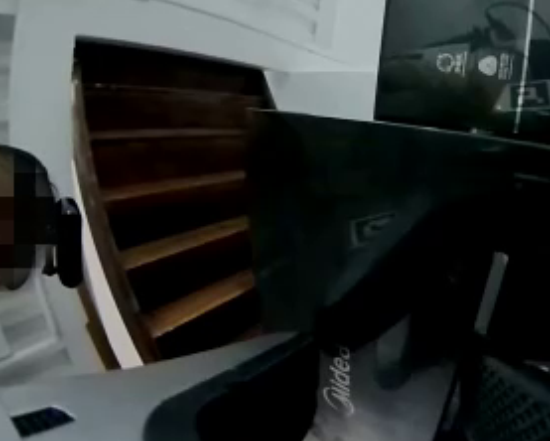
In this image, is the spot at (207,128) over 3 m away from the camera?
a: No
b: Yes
a
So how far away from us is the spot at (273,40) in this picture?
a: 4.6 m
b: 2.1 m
b
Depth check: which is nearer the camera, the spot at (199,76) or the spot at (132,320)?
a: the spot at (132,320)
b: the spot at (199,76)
a
